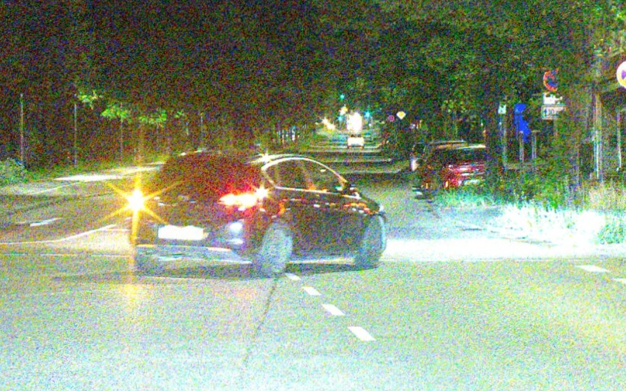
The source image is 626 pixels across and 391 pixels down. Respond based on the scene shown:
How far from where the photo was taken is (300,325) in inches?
817

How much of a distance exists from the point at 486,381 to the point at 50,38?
54.6 metres

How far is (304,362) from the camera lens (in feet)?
55.5

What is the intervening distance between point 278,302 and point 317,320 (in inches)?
100

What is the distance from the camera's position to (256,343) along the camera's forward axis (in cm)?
1856

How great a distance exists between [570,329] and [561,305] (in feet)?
9.67

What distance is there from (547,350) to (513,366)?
1.41 m

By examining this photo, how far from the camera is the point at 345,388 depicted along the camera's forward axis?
1508 cm

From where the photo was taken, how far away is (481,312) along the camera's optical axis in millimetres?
22631

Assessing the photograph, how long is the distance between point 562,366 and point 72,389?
12.3 feet

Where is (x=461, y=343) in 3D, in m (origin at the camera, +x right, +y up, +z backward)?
(1.15, -1.14, -18.87)

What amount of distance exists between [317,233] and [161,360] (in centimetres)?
1175

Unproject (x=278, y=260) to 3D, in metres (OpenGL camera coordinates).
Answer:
(-0.40, -0.73, -27.71)

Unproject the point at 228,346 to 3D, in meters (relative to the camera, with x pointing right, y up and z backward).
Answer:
(-0.63, -1.12, -18.26)

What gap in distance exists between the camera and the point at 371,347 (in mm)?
18280

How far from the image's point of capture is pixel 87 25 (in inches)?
2762

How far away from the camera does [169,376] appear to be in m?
15.9

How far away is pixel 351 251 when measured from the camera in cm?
2911
